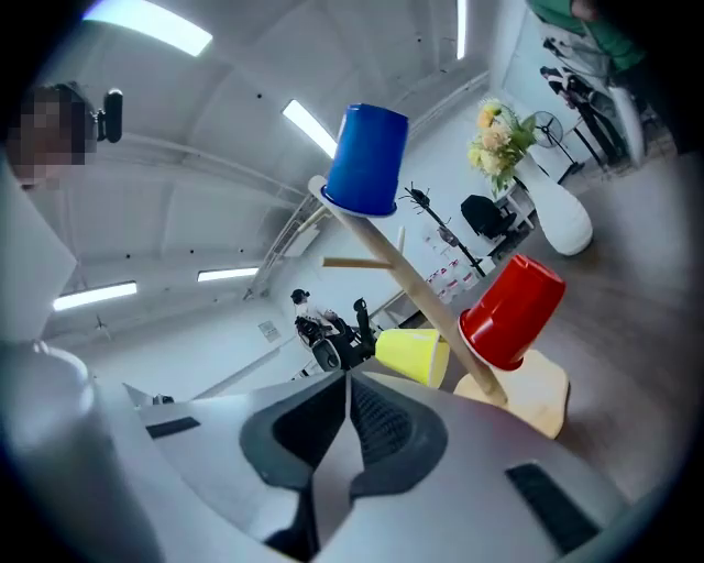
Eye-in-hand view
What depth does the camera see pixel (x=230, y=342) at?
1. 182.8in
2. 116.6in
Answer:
2.
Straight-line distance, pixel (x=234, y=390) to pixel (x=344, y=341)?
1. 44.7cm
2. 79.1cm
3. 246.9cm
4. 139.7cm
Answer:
3.
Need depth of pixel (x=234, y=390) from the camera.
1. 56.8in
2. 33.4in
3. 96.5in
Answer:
3.
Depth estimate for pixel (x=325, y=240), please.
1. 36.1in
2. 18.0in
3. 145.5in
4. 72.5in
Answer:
3.
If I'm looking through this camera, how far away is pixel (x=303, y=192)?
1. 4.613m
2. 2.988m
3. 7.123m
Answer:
2.
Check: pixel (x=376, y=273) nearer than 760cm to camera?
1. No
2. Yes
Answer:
2.
